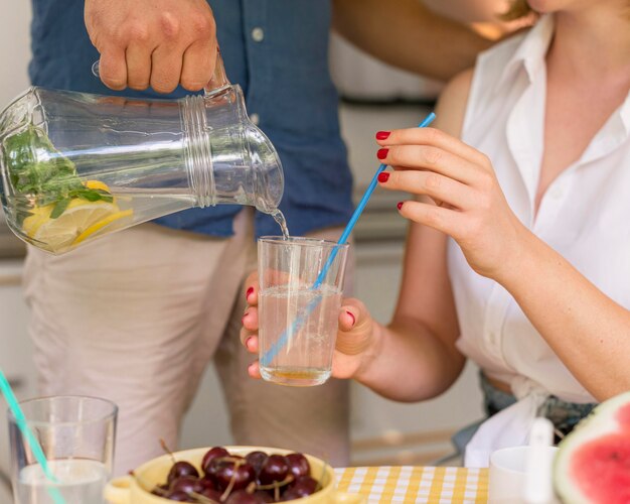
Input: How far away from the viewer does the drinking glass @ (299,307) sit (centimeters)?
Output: 116.8 cm
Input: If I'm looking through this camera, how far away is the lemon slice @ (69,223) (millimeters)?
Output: 1158 mm
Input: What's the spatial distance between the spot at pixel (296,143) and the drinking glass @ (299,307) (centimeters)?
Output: 42.6 cm
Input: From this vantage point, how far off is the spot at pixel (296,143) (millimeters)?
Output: 1563 mm
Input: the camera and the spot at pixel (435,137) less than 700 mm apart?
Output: no
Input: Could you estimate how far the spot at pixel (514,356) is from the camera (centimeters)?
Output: 144.3 cm
